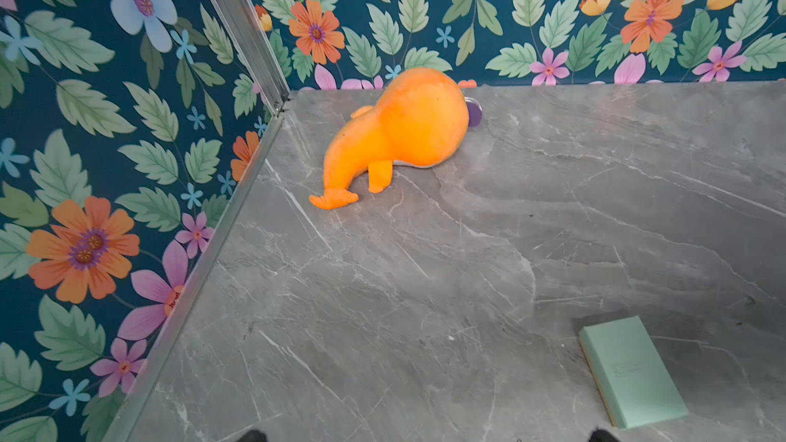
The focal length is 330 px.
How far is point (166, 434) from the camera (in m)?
0.31
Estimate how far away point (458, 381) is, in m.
0.31
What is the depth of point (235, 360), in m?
0.34
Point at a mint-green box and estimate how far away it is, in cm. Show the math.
Position in the image: (640, 394)
Endpoints: (598, 386), (661, 360)
Apparent size = √((661 - 598)² + (386 - 360)²) = 68 px
True size ≈ 5.7 cm
Depth = focal length × true size / apparent size = 330 × 5.7 / 68 = 27.7 cm
